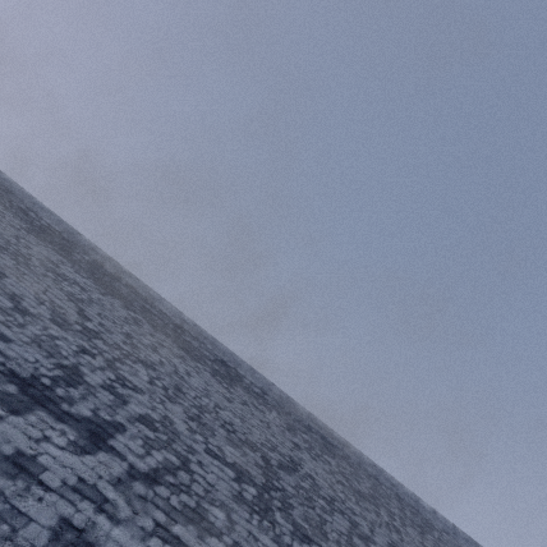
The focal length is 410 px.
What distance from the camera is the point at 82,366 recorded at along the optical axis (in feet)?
22.2

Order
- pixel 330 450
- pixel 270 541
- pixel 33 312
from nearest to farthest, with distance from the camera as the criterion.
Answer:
pixel 270 541 → pixel 33 312 → pixel 330 450

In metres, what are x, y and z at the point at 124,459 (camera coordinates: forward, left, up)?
(5.49, 1.87, -2.42)

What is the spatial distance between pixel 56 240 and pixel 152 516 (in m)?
7.70

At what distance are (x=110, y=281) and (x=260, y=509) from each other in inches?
258

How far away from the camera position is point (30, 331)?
679 cm

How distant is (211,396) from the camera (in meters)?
8.38

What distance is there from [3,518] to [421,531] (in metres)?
8.18

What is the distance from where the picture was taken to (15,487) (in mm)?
4322

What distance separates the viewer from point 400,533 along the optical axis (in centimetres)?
798

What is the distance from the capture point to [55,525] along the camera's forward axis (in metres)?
4.20

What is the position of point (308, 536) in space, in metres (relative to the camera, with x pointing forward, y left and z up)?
(6.22, -0.58, -4.11)

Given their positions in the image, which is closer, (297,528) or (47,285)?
(297,528)

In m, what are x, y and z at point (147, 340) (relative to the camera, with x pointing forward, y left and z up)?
(8.91, 2.55, -1.44)

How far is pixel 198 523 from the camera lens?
5.21 meters

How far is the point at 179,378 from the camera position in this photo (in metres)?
8.26

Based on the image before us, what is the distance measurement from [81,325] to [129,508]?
3.92m

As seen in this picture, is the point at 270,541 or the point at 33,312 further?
the point at 33,312

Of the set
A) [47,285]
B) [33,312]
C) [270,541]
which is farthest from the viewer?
[47,285]

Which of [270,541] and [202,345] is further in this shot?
[202,345]

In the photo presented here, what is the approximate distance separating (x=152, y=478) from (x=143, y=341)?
3.68 meters

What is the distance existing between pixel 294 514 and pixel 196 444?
1.96 meters

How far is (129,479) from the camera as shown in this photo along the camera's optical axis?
17.1ft
